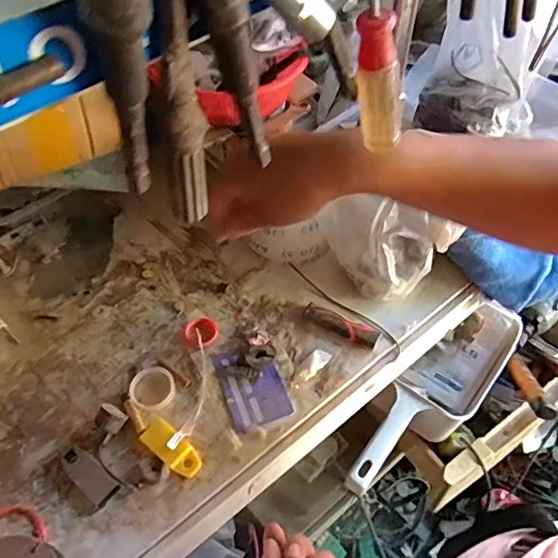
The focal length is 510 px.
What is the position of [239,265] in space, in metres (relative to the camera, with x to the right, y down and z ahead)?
(-0.044, -0.015, 0.573)

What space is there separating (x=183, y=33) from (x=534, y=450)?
1.342m

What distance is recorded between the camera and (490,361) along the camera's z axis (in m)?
0.732

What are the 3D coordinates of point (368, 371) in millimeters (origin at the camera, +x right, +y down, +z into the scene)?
(85, 87, 488)

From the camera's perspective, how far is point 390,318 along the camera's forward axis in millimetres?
521

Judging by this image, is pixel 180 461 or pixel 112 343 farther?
pixel 112 343

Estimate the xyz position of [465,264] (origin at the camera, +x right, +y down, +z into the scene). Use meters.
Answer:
(0.190, -0.015, 0.521)

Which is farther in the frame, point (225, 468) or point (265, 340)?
point (265, 340)

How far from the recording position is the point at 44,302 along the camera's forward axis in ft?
1.852

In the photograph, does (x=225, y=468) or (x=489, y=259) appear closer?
(x=225, y=468)

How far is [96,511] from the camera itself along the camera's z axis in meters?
0.424

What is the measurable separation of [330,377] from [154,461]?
171 mm

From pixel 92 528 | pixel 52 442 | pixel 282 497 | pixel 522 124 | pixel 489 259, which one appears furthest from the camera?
pixel 282 497

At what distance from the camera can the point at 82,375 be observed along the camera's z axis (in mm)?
504

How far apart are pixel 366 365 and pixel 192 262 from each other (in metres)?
0.228

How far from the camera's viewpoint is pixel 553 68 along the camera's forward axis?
648mm

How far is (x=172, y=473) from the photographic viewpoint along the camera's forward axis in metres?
0.436

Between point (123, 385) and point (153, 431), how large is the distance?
0.061 m

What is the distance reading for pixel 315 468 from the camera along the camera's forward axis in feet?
2.621

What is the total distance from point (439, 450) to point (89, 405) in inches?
20.07

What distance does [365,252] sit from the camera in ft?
1.721

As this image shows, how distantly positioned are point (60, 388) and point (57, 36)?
1.461 ft

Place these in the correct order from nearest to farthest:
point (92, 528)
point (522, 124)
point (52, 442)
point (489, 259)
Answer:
point (92, 528) → point (52, 442) → point (489, 259) → point (522, 124)
